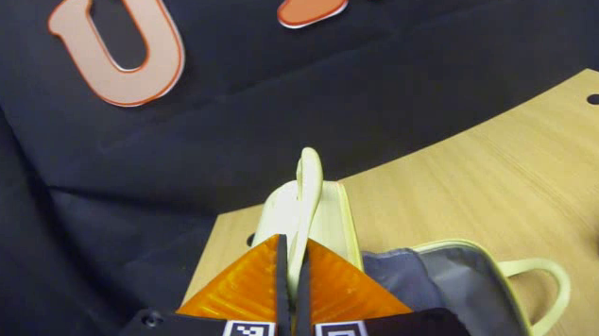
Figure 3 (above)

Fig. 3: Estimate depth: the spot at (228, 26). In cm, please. approximately 47.5 centimetres
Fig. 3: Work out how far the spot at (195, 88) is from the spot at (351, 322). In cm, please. approximately 57.8 centimetres
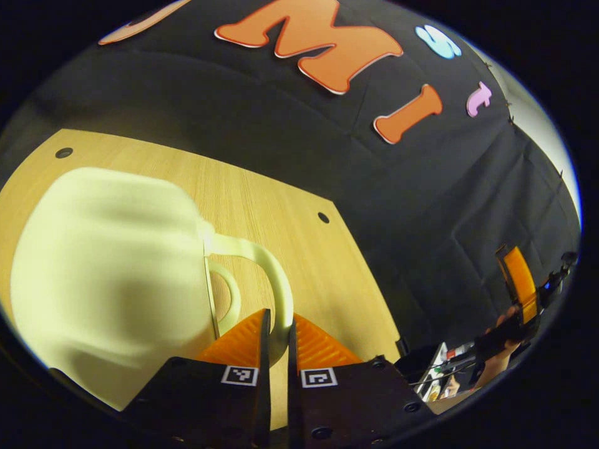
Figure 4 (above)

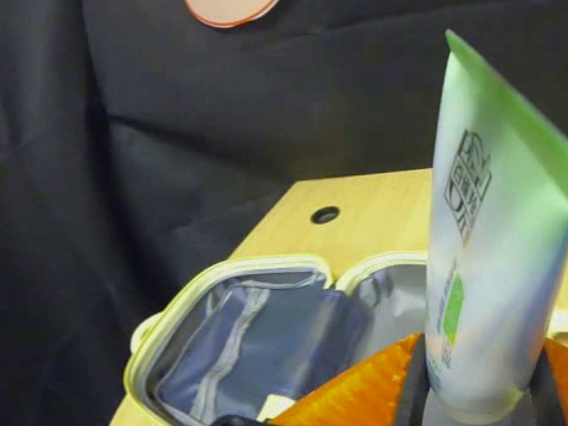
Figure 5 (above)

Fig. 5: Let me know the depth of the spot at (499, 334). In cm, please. approximately 8.4 centimetres
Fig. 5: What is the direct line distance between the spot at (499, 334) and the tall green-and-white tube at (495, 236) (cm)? approximately 3.2 centimetres
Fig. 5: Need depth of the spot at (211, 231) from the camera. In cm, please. approximately 101.6 centimetres
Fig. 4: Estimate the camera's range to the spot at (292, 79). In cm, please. approximately 36.1 centimetres
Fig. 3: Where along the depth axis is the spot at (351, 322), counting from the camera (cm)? approximately 7.4 centimetres
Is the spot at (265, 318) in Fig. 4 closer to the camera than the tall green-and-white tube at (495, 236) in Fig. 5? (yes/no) no
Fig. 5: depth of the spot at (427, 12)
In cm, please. approximately 46.3 centimetres
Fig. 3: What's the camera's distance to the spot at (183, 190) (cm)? approximately 68.7 centimetres
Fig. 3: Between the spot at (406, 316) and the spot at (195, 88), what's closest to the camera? the spot at (406, 316)
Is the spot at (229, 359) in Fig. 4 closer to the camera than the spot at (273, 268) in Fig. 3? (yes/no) yes
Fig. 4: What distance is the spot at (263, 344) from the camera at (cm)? approximately 8.3 centimetres
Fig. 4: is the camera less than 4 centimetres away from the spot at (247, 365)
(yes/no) no
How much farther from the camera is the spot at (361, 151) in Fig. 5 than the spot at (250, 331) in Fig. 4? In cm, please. 59.2 centimetres
